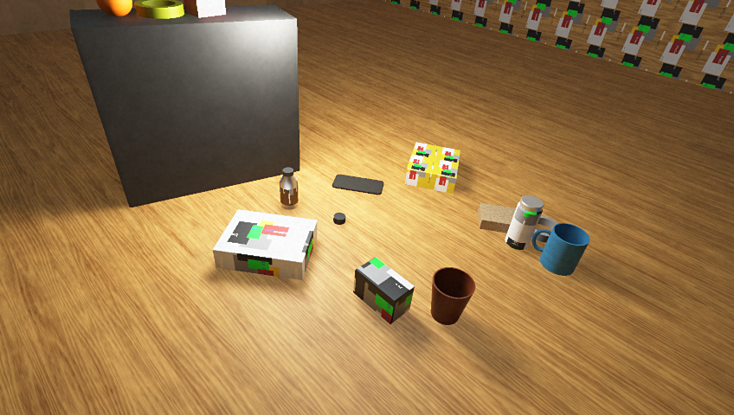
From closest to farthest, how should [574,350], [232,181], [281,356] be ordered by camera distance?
1. [281,356]
2. [574,350]
3. [232,181]

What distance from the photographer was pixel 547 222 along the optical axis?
1.225m

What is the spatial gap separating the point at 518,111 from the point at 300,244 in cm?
141.2

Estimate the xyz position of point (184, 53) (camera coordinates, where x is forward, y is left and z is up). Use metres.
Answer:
(1.005, 0.444, 0.377)

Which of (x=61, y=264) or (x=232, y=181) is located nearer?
(x=61, y=264)

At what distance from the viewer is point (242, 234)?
1007mm

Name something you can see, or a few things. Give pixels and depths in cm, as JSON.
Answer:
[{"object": "phone", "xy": [358, 184], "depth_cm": 132.1}, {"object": "box", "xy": [433, 168], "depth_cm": 133.9}, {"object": "cup", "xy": [453, 287], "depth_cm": 92.9}, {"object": "jar", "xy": [524, 222], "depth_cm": 107.4}]

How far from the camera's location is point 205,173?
47.51 inches

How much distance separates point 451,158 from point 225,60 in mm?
765

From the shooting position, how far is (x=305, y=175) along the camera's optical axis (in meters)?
1.353

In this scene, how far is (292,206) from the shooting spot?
1.196m

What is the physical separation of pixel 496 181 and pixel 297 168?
0.679 meters

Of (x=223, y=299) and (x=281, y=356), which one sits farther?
(x=223, y=299)

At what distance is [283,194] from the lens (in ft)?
3.843

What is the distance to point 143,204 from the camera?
1.163 m

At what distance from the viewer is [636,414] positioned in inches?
30.49

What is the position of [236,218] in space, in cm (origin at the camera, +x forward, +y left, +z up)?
(105.6, 33.4, -2.8)

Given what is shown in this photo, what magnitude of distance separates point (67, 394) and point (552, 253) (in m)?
1.071
